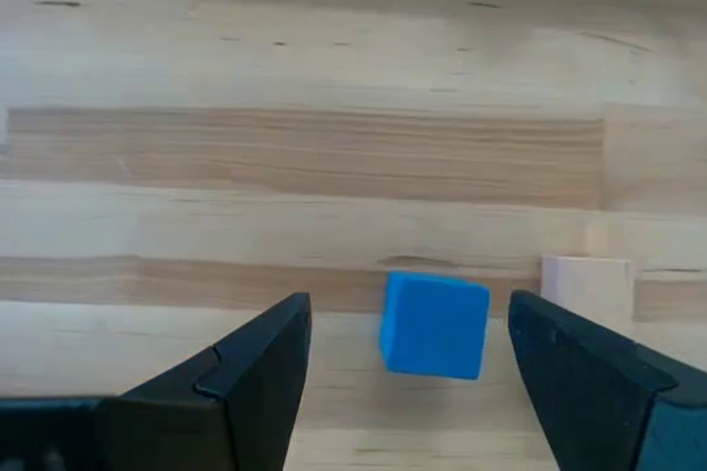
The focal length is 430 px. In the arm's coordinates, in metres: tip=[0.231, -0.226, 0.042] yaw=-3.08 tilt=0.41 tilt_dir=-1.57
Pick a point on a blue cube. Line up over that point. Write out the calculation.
Blue cube: pixel (435, 325)
Spot straight below the gripper: (406, 297)
Gap right in the picture ≈ 0.009 m
Gap up in the picture ≈ -0.009 m
Picture right, in the arm's axes = (cos(yaw), sin(yaw)) = (cos(-3.08), sin(-3.08)) = (-0.998, -0.062)
Picture up, in the arm's axes = (-sin(yaw), cos(yaw)) = (0.062, -0.998)
Move = gap right × picture right + gap up × picture up = 0.009 × (-0.998, -0.062) + (-0.009) × (0.062, -0.998) = (-0.010, 0.008) m
New position = tip + move = (0.231, -0.226) + (-0.010, 0.008) = (0.221, -0.218) m
Length of the move = √((-0.010)² + 0.008²) = 0.013 m
Lined up already (within 0.02 m)? 0.013 < 0.02, so yes
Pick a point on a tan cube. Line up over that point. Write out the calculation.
Tan cube: pixel (585, 287)
Spot straight below the gripper: (406, 297)
Gap right in the picture ≈ 0.071 m
Gap up in the picture ≈ 0.002 m
Picture right, in the arm's axes = (cos(yaw), sin(yaw)) = (cos(-3.08), sin(-3.08)) = (-0.998, -0.062)
Picture up, in the arm's axes = (-sin(yaw), cos(yaw)) = (0.062, -0.998)
Move = gap right × picture right + gap up × picture up = 0.071 × (-0.998, -0.062) + 0.002 × (0.062, -0.998) = (-0.071, -0.006) m
New position = tip + move = (0.231, -0.226) + (-0.071, -0.006) = (0.160, -0.232) m
Length of the move = √((-0.071)² + (-0.006)²) = 0.071 m
Lined up already (within 0.02 m)? 0.071 ≥ 0.02, so no
